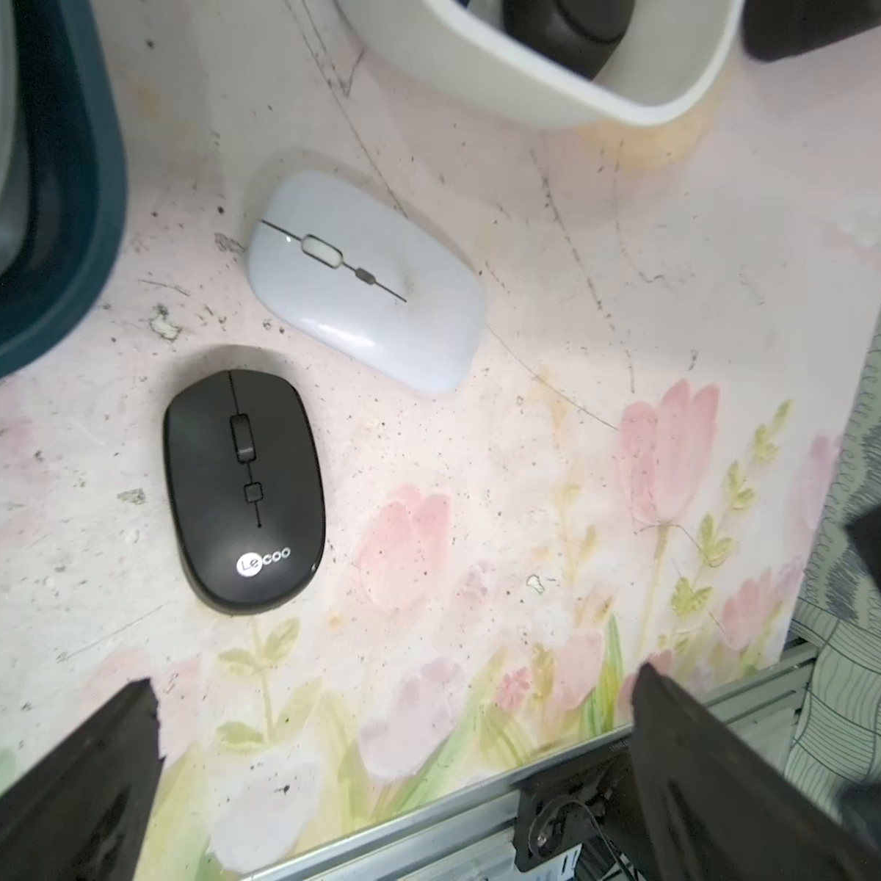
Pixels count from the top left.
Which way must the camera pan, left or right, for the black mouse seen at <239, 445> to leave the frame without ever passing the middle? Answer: Right.
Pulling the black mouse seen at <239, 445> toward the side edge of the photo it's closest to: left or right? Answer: Left.
